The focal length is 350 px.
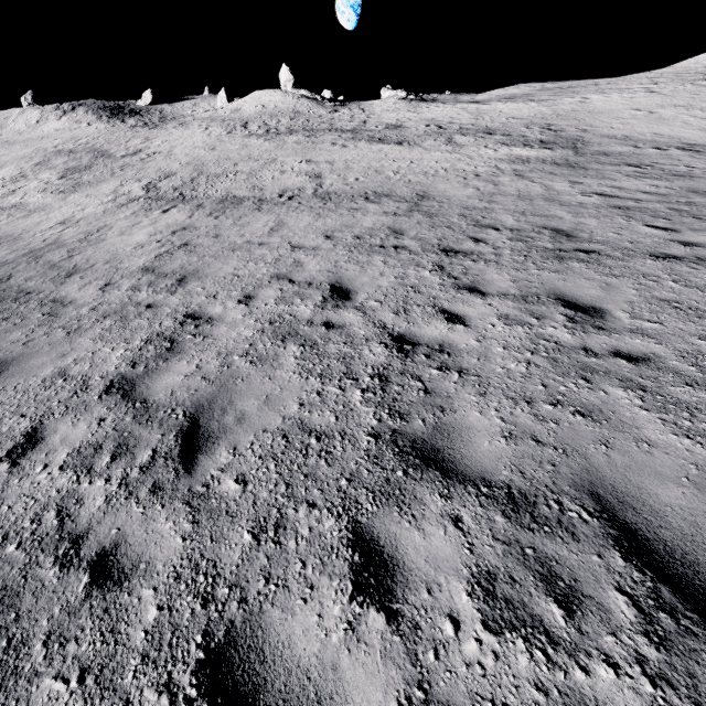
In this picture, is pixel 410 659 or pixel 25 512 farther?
pixel 25 512

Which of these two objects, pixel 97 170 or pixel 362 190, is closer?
pixel 362 190

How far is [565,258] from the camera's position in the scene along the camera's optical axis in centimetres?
731

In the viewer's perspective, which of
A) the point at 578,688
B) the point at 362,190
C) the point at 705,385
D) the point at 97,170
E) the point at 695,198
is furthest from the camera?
the point at 97,170

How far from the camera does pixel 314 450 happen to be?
353 cm

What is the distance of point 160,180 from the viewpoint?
22.1 m

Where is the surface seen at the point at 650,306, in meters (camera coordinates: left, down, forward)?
(-4.54, -0.72, 5.39)

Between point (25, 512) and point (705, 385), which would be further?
point (705, 385)

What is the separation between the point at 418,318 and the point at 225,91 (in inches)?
2729

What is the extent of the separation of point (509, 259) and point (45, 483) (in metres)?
8.24

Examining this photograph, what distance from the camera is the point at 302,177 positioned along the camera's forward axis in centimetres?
1858

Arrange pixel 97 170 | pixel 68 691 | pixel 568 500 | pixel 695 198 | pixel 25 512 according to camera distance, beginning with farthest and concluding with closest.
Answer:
pixel 97 170 → pixel 695 198 → pixel 25 512 → pixel 568 500 → pixel 68 691

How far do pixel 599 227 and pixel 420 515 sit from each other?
9175mm

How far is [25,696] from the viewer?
2.07 metres

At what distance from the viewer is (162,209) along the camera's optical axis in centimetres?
1628

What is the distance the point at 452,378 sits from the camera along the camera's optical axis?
436 cm

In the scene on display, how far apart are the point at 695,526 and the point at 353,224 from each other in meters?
10.4

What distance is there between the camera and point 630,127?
20.7 m

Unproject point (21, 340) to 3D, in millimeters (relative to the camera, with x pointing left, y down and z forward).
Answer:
(6038, -231, 6430)

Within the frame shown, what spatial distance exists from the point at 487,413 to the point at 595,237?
689cm

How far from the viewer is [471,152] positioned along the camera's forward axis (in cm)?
1897

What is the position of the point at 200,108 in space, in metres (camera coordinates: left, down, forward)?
(25.40, -40.62, 58.69)

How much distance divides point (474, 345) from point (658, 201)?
978 centimetres
